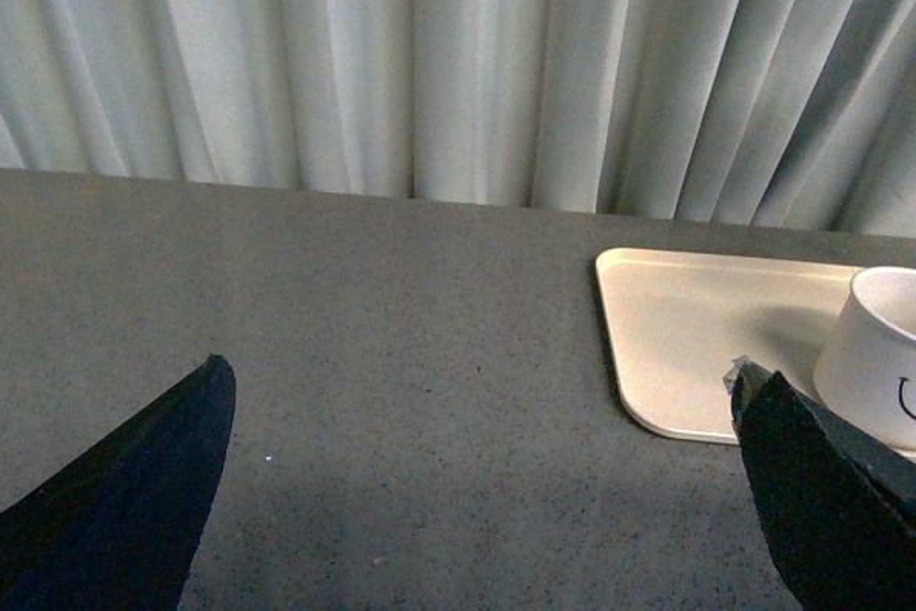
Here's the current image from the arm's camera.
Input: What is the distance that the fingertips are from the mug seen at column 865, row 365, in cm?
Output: 37.3 cm
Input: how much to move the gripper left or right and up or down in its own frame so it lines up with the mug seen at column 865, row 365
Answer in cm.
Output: 25.8 cm right, 17.4 cm down
